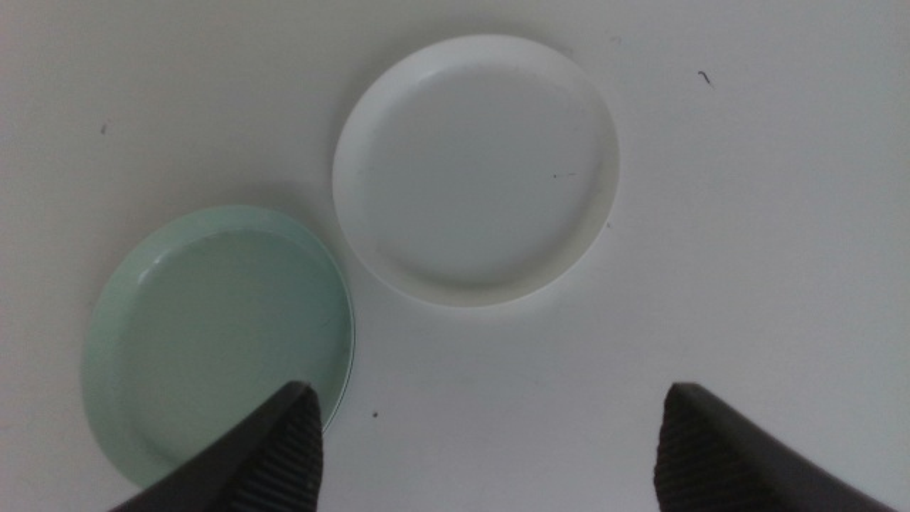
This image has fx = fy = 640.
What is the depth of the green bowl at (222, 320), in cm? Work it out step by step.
Real size ≈ 19.3 cm
Opposite edges: (82, 378), (346, 290)
Size in the image = √((346 − 82)² + (378 − 290)²) = 278 px
Distance from the camera = focal length × real size / size in the image = 640 × 19.3 / 278 = 44.4 cm
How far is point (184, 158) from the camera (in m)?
0.483
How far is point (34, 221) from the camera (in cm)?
48.5
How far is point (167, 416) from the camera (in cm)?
43.3
